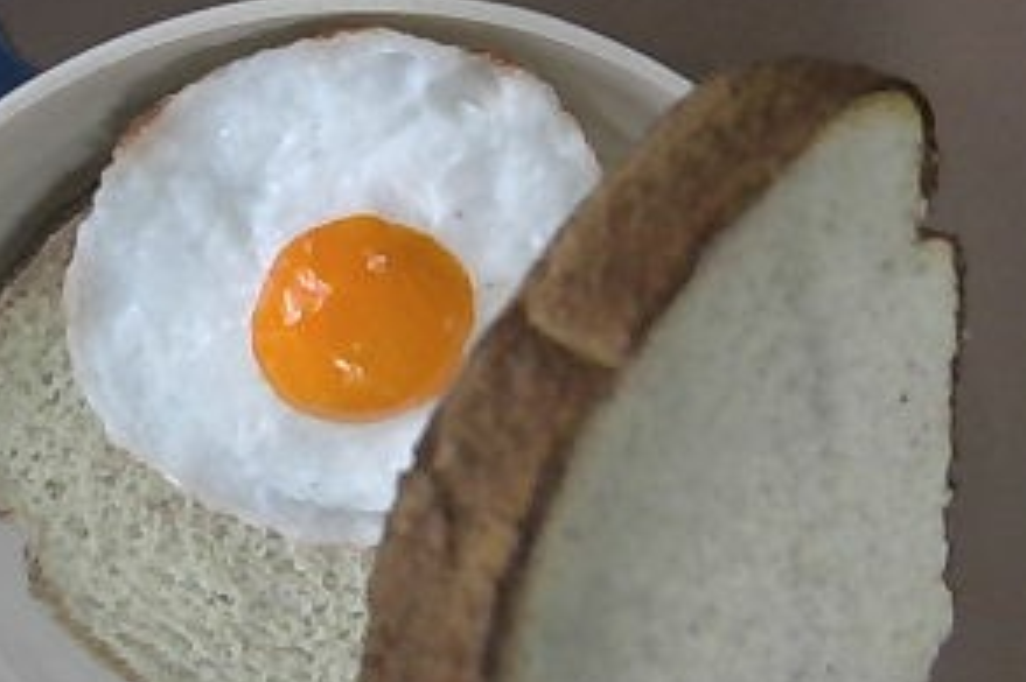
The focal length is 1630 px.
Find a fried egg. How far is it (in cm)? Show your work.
Position in the image: (309, 229)
Opposite edges: (166, 475), (430, 42)
Size in pixels = √((430 − 166)² + (475 − 42)²) = 507 px
True size ≈ 8.5 cm
Distance = focal length × true size / size in pixels = 1630 × 8.5 / 507 = 27.3 cm
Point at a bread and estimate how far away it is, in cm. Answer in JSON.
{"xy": [667, 533], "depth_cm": 16.4}
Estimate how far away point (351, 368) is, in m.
0.260
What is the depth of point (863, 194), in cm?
17.4
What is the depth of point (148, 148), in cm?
25.5
